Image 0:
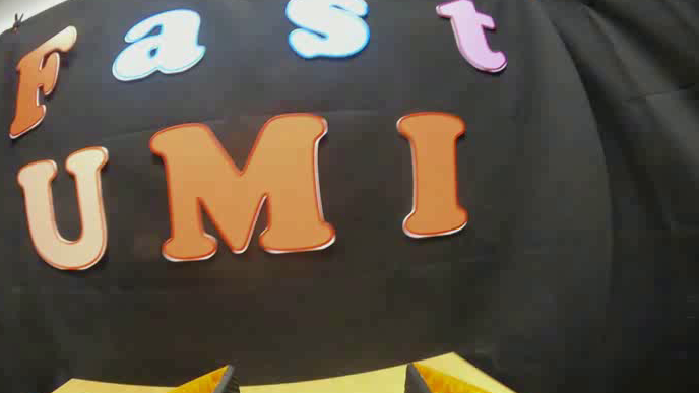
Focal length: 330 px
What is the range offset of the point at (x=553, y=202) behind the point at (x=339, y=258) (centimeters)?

10.1cm.

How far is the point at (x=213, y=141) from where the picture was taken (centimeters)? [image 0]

56.7cm.

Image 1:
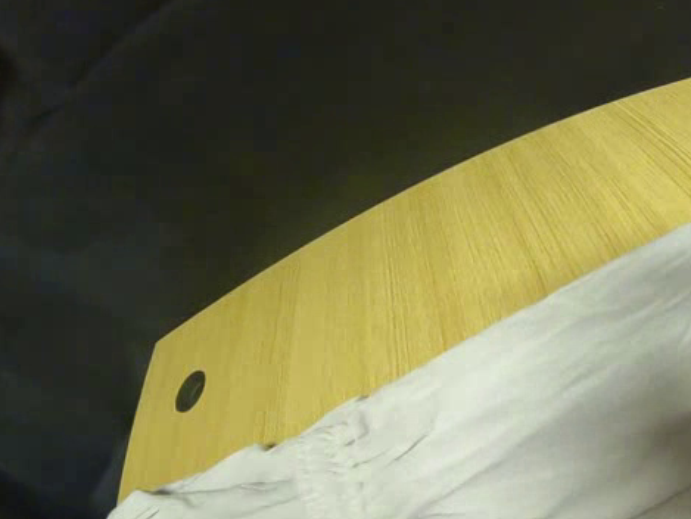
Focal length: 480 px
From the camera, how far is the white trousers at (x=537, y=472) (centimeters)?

17.5cm.

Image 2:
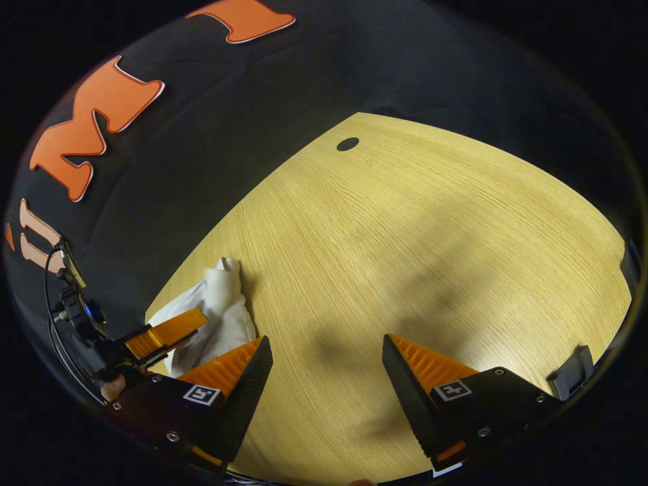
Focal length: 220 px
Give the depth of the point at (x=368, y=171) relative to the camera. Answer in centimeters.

34.6cm.

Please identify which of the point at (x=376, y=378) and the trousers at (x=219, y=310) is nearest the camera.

The point at (x=376, y=378).

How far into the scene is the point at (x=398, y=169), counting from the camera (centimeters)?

31.1cm.

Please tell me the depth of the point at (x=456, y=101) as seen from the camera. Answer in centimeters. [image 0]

72.5cm.

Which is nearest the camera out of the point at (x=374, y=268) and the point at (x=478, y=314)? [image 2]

The point at (x=478, y=314).

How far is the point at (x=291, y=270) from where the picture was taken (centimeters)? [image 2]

31.7cm.

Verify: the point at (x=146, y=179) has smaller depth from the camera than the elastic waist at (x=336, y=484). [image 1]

No.

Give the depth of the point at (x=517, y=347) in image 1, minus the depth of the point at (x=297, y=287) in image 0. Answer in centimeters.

-38.9cm.

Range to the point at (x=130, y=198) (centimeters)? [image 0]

53.4cm.

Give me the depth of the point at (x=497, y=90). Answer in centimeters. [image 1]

39.3cm.

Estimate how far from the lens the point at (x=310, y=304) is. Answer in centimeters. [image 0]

64.4cm.

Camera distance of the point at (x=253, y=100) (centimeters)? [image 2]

38.2cm.

